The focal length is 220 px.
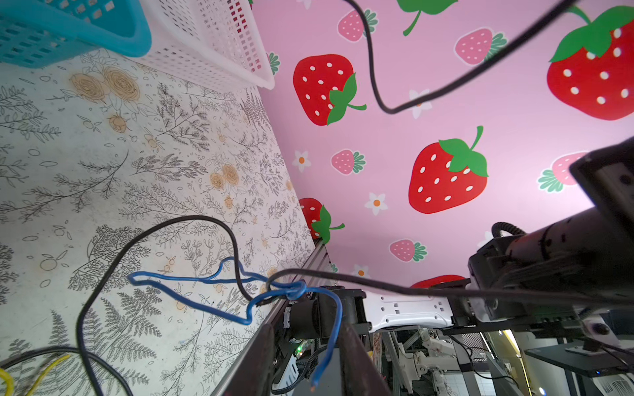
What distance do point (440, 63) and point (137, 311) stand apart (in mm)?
696

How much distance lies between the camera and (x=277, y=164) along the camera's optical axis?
58.9cm

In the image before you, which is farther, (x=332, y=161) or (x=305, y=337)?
(x=332, y=161)

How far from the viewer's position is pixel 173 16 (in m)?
0.380

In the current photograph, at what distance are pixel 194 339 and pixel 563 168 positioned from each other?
2.507 feet

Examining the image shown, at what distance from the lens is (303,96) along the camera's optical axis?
0.636m

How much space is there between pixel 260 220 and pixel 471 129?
1.728ft

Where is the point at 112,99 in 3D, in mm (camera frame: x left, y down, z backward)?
(227, -118, -257)

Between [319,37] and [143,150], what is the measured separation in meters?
0.531

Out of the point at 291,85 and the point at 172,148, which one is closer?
the point at 172,148

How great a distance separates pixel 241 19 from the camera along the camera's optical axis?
0.429 m

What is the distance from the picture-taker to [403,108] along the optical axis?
0.560 meters

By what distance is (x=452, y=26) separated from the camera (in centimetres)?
49.3

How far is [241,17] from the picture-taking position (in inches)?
16.87

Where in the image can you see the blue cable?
[192, 304]

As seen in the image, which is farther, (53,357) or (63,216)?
(63,216)

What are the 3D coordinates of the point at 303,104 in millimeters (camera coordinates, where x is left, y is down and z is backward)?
(13, -280, -641)

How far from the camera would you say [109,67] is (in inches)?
10.41
